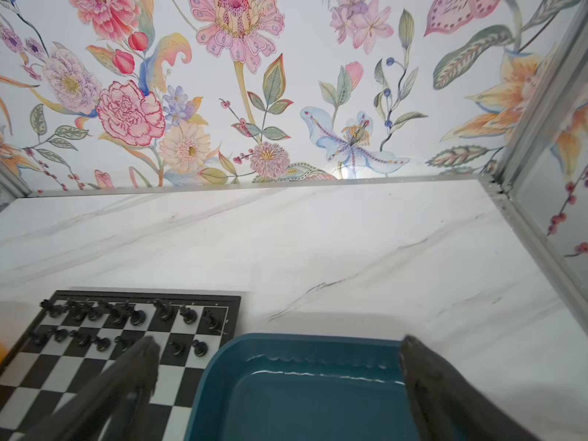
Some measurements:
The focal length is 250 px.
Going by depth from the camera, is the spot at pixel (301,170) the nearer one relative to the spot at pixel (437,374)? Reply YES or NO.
NO

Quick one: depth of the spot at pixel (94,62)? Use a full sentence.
In this image, the depth of the spot at pixel (94,62) is roughly 42.9 centimeters.

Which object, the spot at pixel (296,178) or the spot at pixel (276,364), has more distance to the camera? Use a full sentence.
Between the spot at pixel (296,178) and the spot at pixel (276,364), the greater distance from the camera belongs to the spot at pixel (296,178).

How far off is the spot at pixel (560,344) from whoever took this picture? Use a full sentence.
The picture puts the spot at pixel (560,344) at a depth of 30.1 centimeters.

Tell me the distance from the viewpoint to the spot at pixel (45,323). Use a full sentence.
Seen from the camera, the spot at pixel (45,323) lies at a depth of 34.4 centimeters.

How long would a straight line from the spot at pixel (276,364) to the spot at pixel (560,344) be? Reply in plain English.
Straight-line distance, the spot at pixel (276,364) to the spot at pixel (560,344): 31.5 centimeters.

